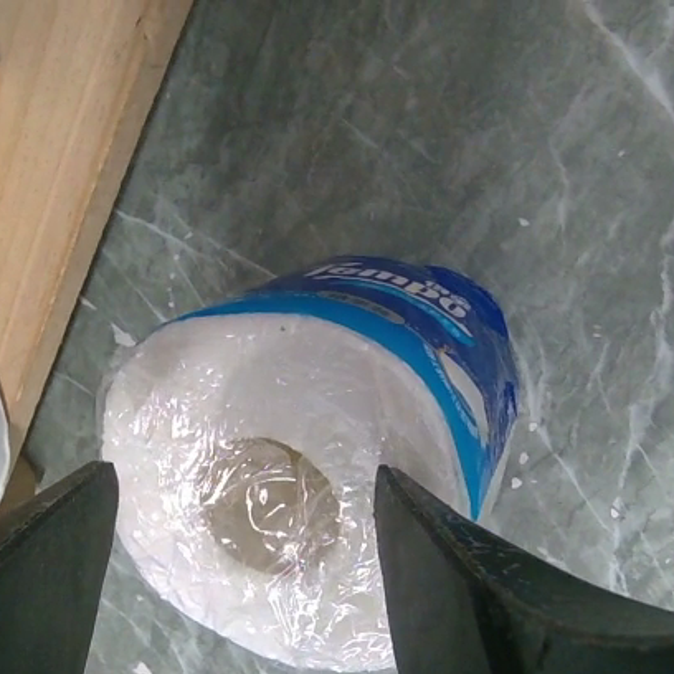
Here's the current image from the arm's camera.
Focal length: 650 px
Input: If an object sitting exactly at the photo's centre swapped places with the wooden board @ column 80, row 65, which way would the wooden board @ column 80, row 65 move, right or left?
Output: right
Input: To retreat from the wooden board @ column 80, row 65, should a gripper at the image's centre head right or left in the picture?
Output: right
